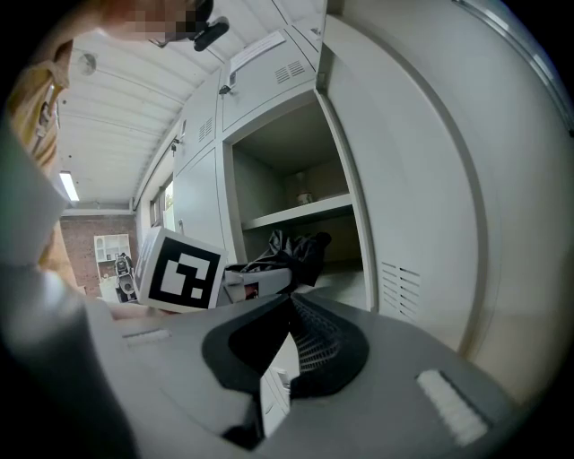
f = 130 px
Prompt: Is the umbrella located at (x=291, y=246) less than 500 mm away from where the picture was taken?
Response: yes

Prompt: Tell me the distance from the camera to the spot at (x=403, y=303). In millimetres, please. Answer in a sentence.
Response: The range from the camera to the spot at (x=403, y=303) is 112 mm.

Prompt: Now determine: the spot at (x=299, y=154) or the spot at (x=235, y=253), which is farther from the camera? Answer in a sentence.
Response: Comparing how far the spot at (x=299, y=154) and the spot at (x=235, y=253) are from the camera, the farther is the spot at (x=299, y=154).

